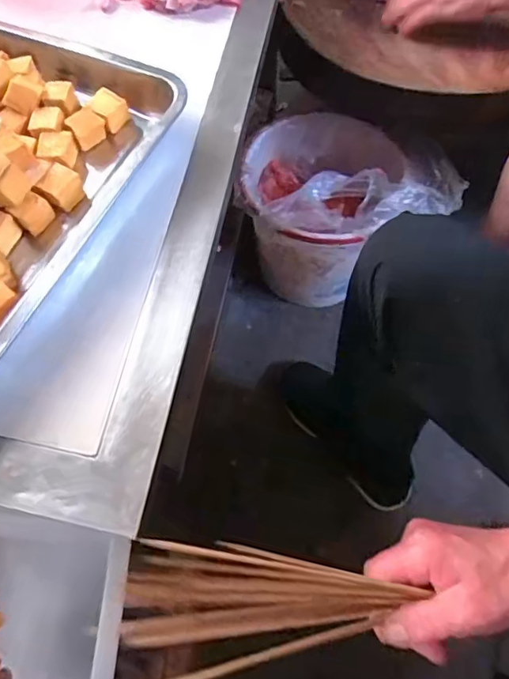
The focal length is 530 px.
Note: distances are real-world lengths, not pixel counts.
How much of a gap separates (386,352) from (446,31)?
438 mm

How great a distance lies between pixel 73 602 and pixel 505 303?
495 mm

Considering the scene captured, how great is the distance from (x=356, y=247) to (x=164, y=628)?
0.518 meters

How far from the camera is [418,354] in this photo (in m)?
0.525

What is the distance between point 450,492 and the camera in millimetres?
811

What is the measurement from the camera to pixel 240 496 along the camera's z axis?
0.845 meters

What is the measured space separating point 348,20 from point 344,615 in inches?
27.04

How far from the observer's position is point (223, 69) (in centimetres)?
45.8

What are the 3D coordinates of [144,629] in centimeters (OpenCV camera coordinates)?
(-6.9, 17.3, 35.3)

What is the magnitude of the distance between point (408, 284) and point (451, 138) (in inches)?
13.00

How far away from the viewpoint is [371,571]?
16.12 inches

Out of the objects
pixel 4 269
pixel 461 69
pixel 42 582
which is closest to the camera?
pixel 4 269

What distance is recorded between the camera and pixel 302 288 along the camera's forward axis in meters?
0.895

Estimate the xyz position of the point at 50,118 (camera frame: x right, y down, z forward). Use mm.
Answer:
(-173, -188, 412)

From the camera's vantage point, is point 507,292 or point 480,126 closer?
point 507,292

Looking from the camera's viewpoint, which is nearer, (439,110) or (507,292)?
(507,292)

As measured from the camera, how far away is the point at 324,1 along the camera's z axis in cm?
68.4

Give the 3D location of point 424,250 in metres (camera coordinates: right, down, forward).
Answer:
(0.156, -0.084, 0.488)

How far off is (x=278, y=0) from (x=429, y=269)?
1.511 ft

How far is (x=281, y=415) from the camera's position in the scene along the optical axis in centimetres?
87.2

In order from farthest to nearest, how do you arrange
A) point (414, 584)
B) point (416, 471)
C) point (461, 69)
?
point (416, 471) → point (461, 69) → point (414, 584)

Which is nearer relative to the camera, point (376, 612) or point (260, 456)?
point (376, 612)

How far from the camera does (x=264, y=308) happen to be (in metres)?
0.932
